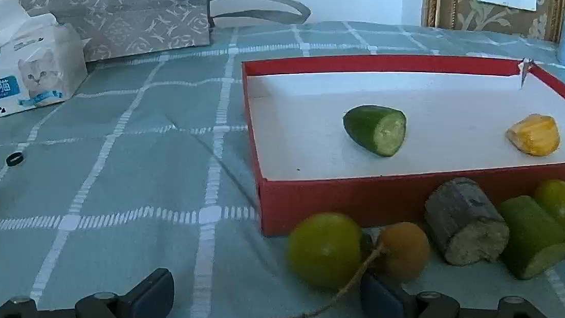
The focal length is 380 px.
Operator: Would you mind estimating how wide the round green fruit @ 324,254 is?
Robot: 3.1 centimetres
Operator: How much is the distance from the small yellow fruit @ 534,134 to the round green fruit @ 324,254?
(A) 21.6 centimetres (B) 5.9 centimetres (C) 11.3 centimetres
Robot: (A) 21.6 centimetres
